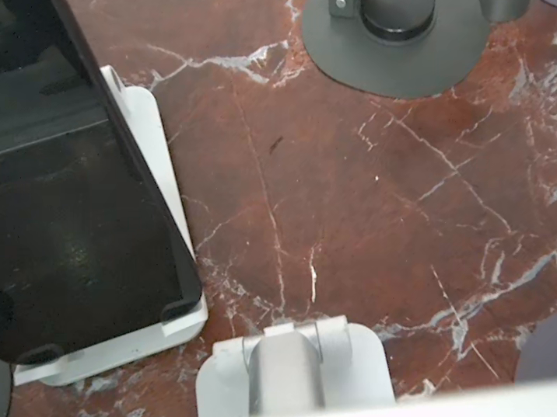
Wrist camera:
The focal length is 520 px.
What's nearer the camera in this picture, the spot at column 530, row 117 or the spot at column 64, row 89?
spot at column 64, row 89

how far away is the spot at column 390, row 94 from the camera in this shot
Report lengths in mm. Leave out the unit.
227

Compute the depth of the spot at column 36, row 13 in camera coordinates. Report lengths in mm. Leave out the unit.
113

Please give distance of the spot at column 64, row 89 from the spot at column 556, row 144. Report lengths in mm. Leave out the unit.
180

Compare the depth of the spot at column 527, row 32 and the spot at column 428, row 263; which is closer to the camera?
spot at column 428, row 263

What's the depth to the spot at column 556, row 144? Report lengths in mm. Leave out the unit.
208

